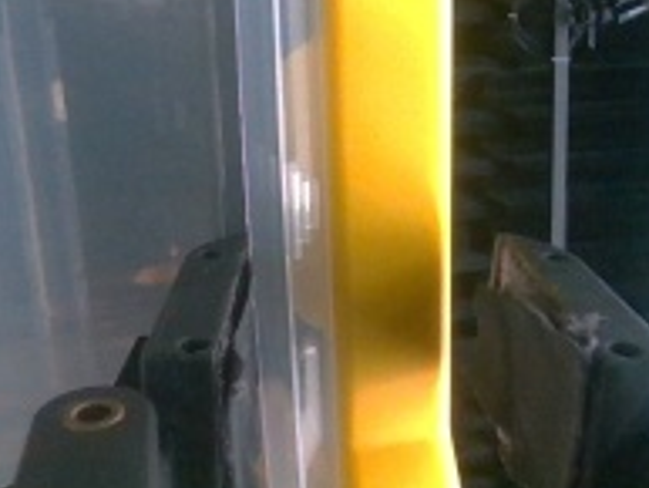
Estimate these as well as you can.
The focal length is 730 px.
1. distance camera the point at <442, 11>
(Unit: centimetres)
roughly 10.0 cm
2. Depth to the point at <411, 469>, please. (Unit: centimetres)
roughly 11.3 cm
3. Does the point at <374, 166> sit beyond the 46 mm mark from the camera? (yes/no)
yes
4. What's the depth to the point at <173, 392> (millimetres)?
roughly 70 mm
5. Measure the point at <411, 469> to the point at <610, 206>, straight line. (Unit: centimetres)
roughly 253.2 cm
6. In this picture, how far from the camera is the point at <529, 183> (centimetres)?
roughly 238.2 cm
